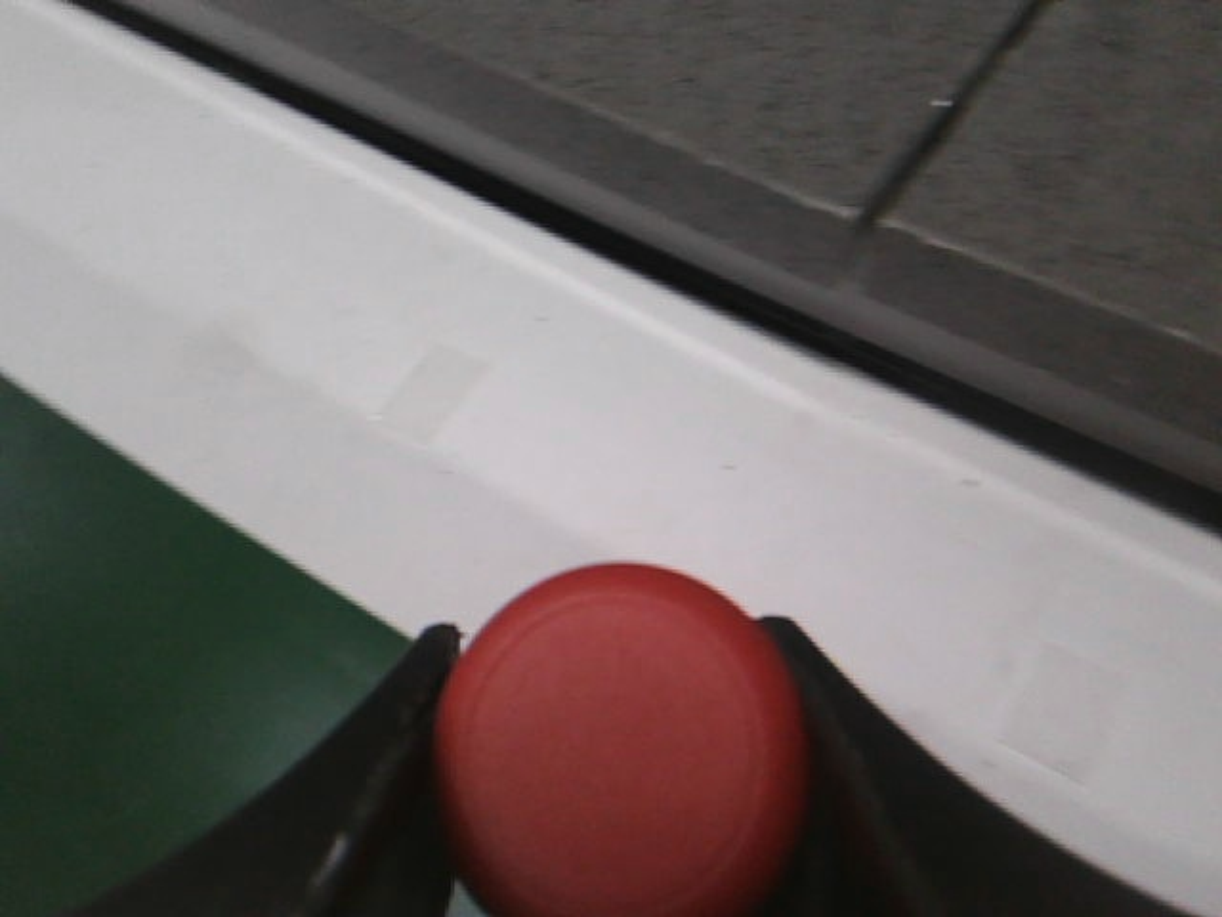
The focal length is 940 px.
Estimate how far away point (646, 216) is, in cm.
40.3
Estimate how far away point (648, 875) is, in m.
0.087
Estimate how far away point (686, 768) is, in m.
0.091
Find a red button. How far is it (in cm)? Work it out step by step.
Location: (621, 740)
Edges: (436, 740), (804, 740)
Apparent size = 804 - 436 = 368 px
Real size ≈ 3.5 cm
Depth = focal length × real size / apparent size = 940 × 3.5 / 368 = 8.9 cm
